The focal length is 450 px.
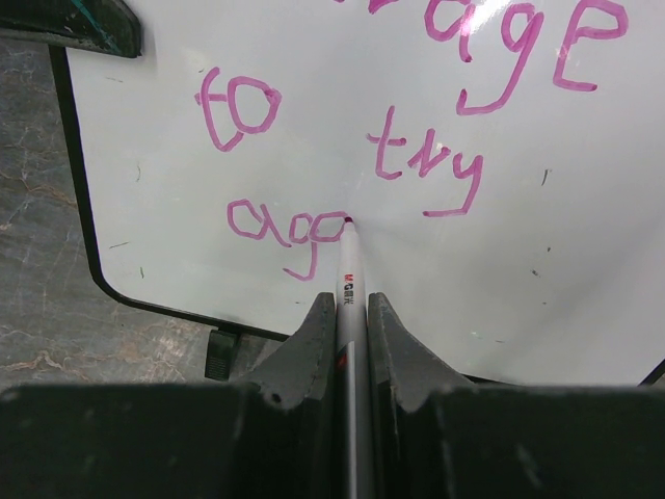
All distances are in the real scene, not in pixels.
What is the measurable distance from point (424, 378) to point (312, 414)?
0.076ft

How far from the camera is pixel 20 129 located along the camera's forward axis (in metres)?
0.29

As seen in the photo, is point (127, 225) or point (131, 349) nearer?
point (127, 225)

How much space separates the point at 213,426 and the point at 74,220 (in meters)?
0.28

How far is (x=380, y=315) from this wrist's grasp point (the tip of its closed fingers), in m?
0.03

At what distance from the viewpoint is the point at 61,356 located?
0.26 m

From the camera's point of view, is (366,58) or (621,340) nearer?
(366,58)

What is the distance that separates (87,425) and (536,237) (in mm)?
183

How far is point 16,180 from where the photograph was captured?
0.919ft

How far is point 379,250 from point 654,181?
0.11 metres

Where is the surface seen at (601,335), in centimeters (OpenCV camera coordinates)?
(13.0, 4.1, 20.8)

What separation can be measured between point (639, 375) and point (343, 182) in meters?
0.18

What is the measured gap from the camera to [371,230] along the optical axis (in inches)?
7.62

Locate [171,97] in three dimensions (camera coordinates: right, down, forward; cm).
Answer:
(-6.1, -5.8, 17.4)

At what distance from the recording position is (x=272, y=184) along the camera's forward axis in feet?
0.62

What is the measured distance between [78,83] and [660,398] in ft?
0.66

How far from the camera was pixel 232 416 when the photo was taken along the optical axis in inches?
1.47

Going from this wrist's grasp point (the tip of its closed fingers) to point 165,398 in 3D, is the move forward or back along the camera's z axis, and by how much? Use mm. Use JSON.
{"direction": "back", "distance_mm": 115}

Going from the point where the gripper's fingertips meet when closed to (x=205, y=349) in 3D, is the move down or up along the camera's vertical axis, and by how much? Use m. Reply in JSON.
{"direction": "down", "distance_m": 0.039}

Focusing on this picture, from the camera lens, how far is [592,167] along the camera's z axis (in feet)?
0.53

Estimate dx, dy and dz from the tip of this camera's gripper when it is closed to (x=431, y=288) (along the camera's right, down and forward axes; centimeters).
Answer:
(3.8, 0.0, 5.7)

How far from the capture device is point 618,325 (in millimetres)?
204

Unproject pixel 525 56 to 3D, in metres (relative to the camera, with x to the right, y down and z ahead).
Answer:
(0.064, -0.064, 0.145)

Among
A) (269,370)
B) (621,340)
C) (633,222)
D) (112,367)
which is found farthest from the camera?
(112,367)

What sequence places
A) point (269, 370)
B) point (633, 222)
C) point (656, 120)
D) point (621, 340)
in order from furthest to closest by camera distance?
point (621, 340), point (633, 222), point (656, 120), point (269, 370)

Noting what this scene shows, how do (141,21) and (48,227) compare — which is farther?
(48,227)

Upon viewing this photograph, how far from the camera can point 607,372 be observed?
221 millimetres
